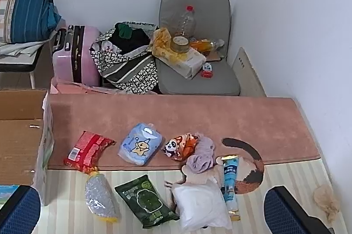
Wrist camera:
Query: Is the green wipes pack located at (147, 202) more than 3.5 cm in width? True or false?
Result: True.
